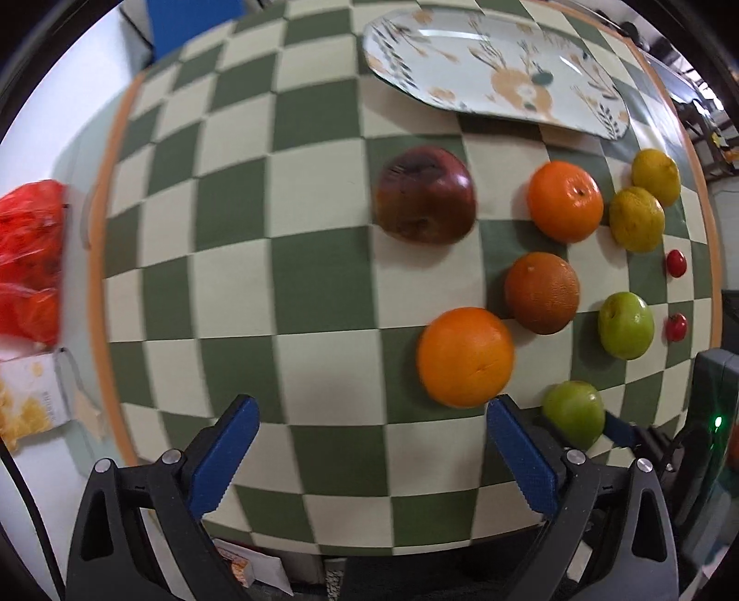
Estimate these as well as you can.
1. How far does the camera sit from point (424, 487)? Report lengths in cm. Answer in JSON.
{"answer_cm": 21.8}
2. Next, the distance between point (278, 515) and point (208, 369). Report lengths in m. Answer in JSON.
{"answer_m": 0.173}
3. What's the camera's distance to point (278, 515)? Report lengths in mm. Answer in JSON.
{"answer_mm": 236}
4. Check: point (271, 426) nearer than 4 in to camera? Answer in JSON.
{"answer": false}
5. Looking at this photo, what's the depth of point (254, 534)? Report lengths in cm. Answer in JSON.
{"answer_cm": 24.3}
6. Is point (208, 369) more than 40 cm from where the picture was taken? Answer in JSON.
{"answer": false}
